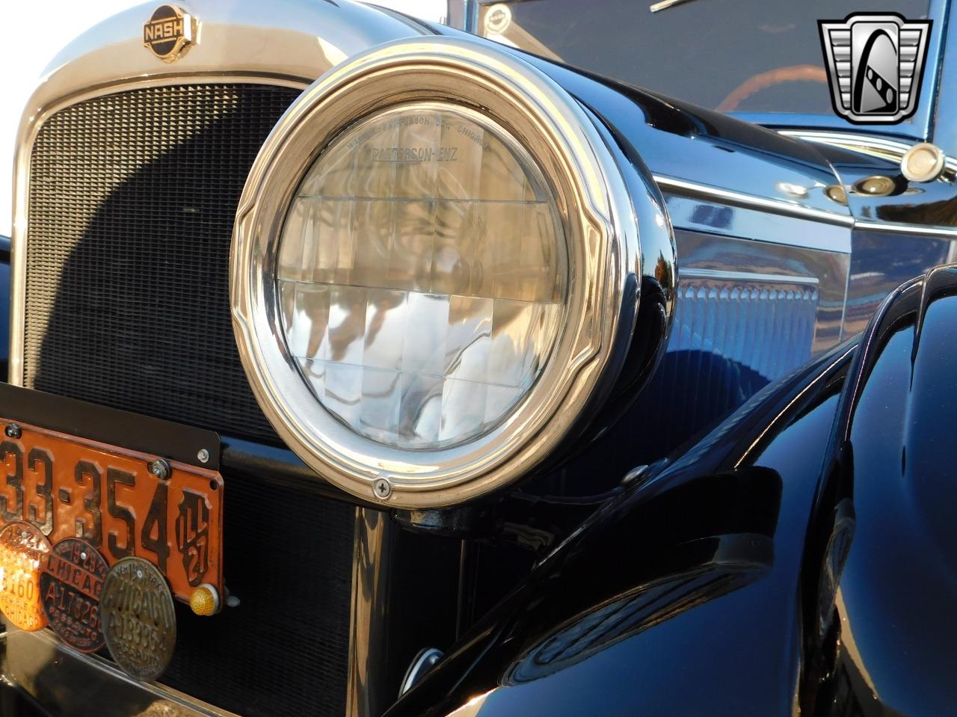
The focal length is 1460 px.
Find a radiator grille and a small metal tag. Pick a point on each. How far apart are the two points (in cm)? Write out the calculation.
Radiator grille: pixel (187, 365), depth ~ 108.9 cm
Small metal tag: pixel (137, 618), depth ~ 108.4 cm
Offset across the image ~ 19.1 cm
Depth offset = 108.9 - 108.4 = 0.5 cm
Total distance = sqrt(offset across the image**2 + depth offset**2) = sqrt(19.1**2 + 0.5**2) = 19.1 cm
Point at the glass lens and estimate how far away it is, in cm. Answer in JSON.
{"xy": [423, 275], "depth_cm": 83.8}
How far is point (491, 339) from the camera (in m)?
0.818
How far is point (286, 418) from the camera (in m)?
0.865
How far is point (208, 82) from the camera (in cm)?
104.0
